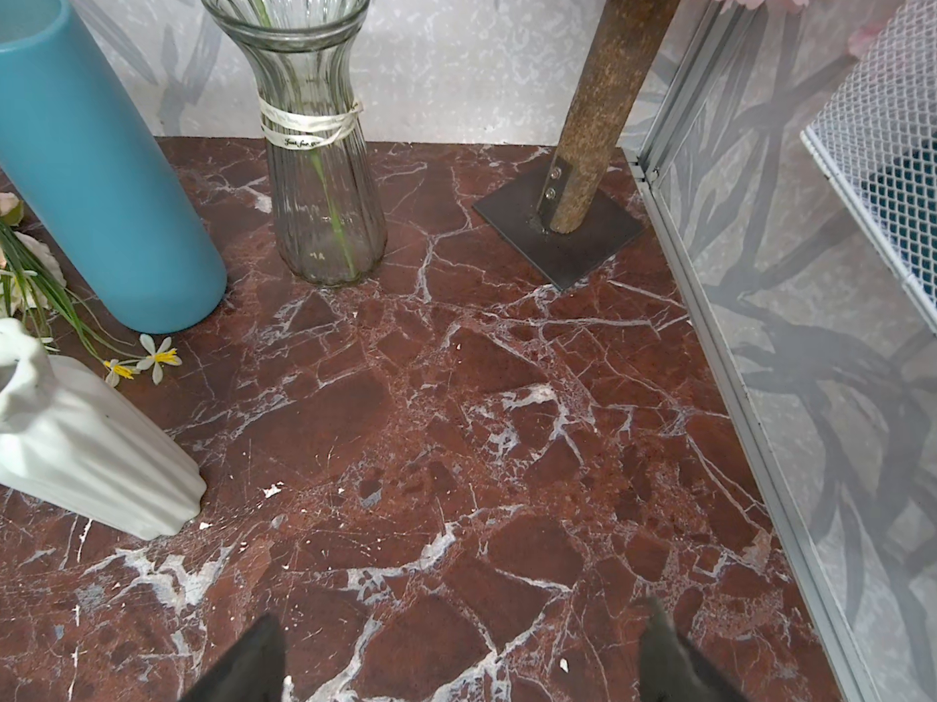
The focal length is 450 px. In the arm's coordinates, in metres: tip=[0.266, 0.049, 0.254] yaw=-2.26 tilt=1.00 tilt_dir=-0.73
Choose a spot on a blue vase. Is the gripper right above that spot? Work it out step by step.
Blue vase: at (128, 194)
Where the gripper would land: (439, 654)
Offset right in the image ~ -0.215 m
Offset up in the image ~ 0.242 m
Image right, in the arm's axes = (cos(yaw), sin(yaw)) = (cos(-2.26), sin(-2.26)) = (-0.636, -0.772)
Image up, in the arm's axes = (-sin(yaw), cos(yaw)) = (0.772, -0.636)
Move = offset right * image right + offset up * image up = -0.215 * (-0.636, -0.772) + 0.242 * (0.772, -0.636) = (0.324, 0.012) m
New position = tip + move = (0.266, 0.049) + (0.324, 0.012) = (0.590, 0.061) m
Length of the move = sqrt(0.324**2 + 0.012**2) = 0.324 m
Lined up (within 0.02 m)? 0.324 >= 0.02, so no
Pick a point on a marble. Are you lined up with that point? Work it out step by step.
Marble: at (462, 442)
Where the gripper would land: (439, 654)
Offset right in the image ~ 0.015 m
Offset up in the image ~ 0.147 m
Image right, in the arm's axes = (cos(yaw), sin(yaw)) = (cos(-2.26), sin(-2.26)) = (-0.636, -0.772)
Image up, in the arm's axes = (-sin(yaw), cos(yaw)) = (0.772, -0.636)
Move = offset right * image right + offset up * image up = 0.015 * (-0.636, -0.772) + 0.147 * (0.772, -0.636) = (0.104, -0.105) m
New position = tip + move = (0.266, 0.049) + (0.104, -0.105) = (0.370, -0.056) m
Length of the move = sqrt(0.104**2 + (-0.105)**2) = 0.148 m
Lined up (within 0.02 m)? 0.148 >= 0.02, so no
